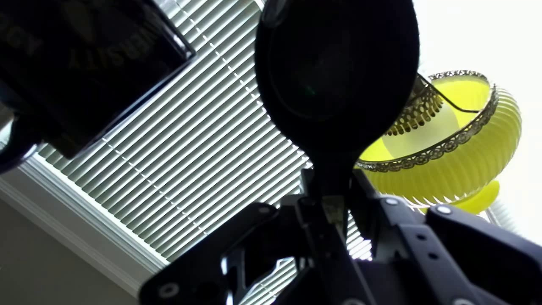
How far is the dark mug at column 88, row 68 from me, looking through this camera? Reply in plain English. In this image, the depth of the dark mug at column 88, row 68 is roughly 11.5 cm.
Please compare the spot at column 428, row 233 and the spot at column 257, row 125 and say which is nearer to the camera. Reply in plain English. Between the spot at column 428, row 233 and the spot at column 257, row 125, the one more in the foreground is the spot at column 428, row 233.
Is the spot at column 71, row 217 set back farther from the camera than the spot at column 181, row 58? True or false? True
what is distance of the spot at column 228, row 13 to the camera
Reply in plain English. Measured from the camera, the spot at column 228, row 13 is 59.8 cm away.
Please determine whether the spot at column 394, row 262 is closer to the camera than the spot at column 209, row 89. True or false? True
If you measured straight from the dark mug at column 88, row 68 to the spot at column 394, row 262 with a ruler, what would you get? Reply in plain English. Measured in 3D, the distance from the dark mug at column 88, row 68 to the spot at column 394, row 262 is 12.5 cm.
How far is the spot at column 228, row 13 to the spot at column 428, row 233? Reply in plain English. Going straight from the spot at column 228, row 13 to the spot at column 428, row 233 covers 59.6 cm.
